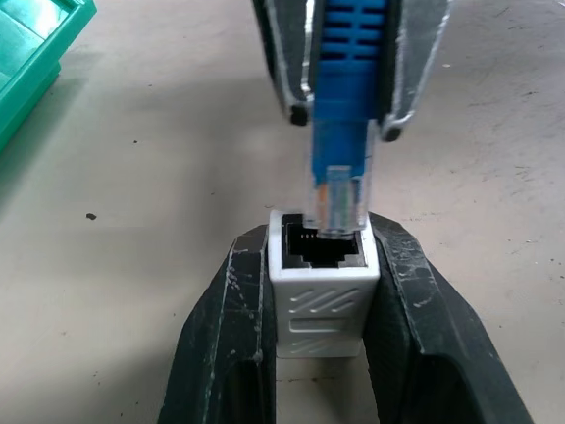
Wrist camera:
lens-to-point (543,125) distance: 13.7 cm
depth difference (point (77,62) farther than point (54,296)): 9.6 cm
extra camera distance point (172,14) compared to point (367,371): 14.6 cm
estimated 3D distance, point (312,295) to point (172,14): 21.9 cm
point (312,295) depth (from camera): 7.5 cm
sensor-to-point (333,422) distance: 7.9 cm
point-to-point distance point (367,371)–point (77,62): 20.2 cm
